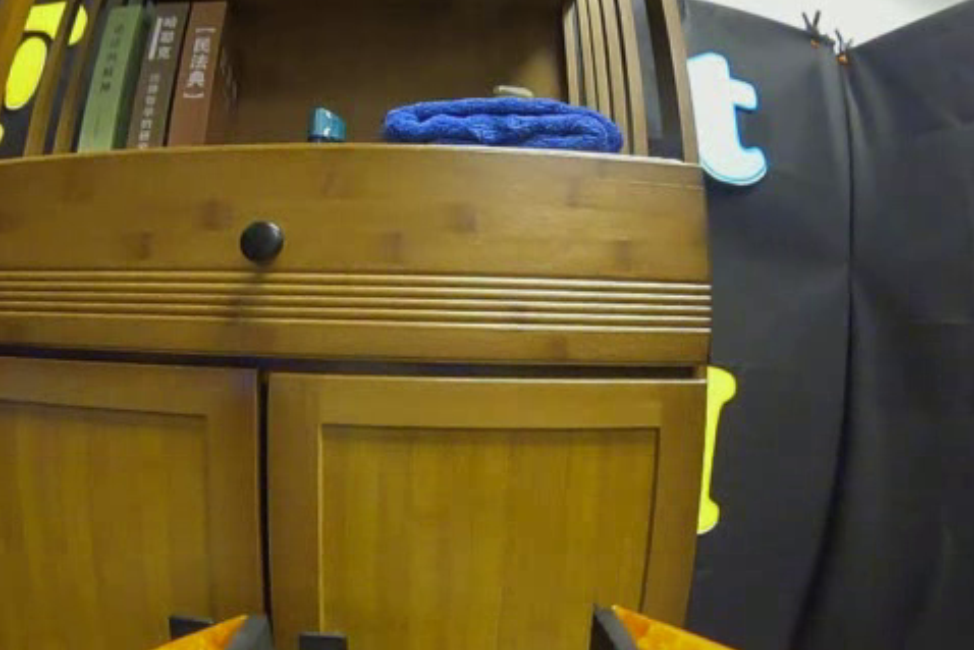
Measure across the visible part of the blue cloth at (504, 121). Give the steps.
Actual size ≈ 18.4 cm
Endpoints: (386, 116), (619, 127)
Size in pixels = √((619 − 386)² + (127 − 116)²) = 233 px
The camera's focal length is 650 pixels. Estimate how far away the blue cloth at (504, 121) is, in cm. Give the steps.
Distance = focal length × actual size ÷ size in pixels = 650 × 18.4 ÷ 233 = 51.3 cm
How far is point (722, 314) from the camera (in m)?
1.03
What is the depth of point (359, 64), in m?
0.82
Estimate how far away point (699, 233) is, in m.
0.40
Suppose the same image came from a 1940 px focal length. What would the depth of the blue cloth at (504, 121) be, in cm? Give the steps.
Distance = focal length × actual size ÷ size in pixels = 1940 × 18.4 ÷ 233 = 153.2 cm
